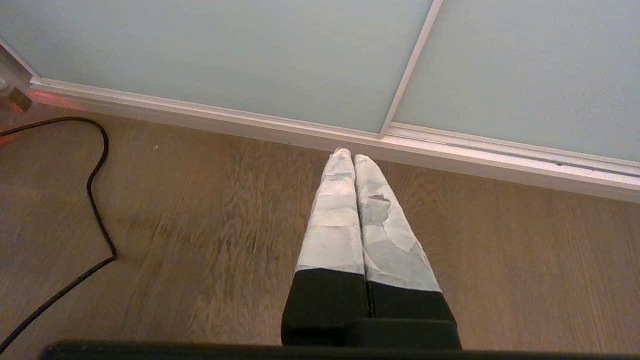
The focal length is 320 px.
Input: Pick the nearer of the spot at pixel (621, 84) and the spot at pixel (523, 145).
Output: the spot at pixel (621, 84)
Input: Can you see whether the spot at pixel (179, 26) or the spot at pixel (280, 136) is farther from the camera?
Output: the spot at pixel (280, 136)
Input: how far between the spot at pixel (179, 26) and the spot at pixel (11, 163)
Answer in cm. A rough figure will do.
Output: 58 centimeters
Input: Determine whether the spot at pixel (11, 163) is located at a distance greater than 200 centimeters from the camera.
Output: no
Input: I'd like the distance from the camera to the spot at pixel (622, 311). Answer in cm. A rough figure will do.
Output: 74 centimeters
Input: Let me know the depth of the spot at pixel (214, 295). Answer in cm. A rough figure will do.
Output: 68 centimeters
